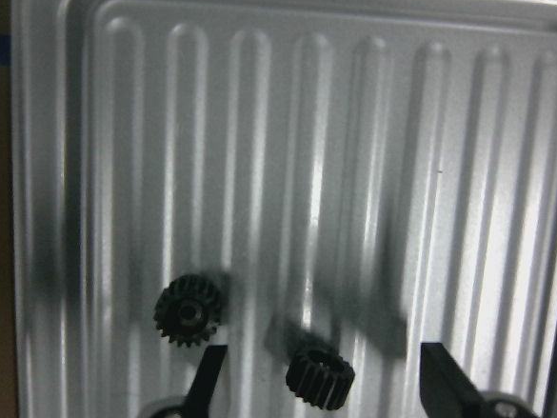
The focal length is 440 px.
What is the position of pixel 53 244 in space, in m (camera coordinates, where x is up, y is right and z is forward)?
(-0.012, -0.076, 0.152)

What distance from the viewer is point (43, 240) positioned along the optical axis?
150 mm

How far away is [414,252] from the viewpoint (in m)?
0.157

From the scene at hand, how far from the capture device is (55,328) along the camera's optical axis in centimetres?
15.7

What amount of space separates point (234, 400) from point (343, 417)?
41mm

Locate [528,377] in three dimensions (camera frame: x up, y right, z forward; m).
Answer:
(-0.063, 0.094, 0.164)

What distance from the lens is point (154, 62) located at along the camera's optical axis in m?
0.146

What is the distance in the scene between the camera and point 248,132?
0.492ft

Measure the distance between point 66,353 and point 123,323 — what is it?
0.91 inches

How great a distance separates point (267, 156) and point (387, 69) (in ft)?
0.163

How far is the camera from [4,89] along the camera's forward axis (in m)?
0.148

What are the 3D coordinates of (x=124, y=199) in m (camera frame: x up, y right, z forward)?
(0.003, -0.053, 0.153)

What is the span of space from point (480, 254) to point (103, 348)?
13.9cm

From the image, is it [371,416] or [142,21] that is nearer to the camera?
[142,21]

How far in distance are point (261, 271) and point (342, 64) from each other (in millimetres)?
76

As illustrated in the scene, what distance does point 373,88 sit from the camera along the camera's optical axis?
0.148 meters

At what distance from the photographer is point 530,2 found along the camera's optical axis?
0.472 feet

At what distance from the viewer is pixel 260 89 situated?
148 millimetres

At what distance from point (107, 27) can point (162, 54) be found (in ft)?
0.064
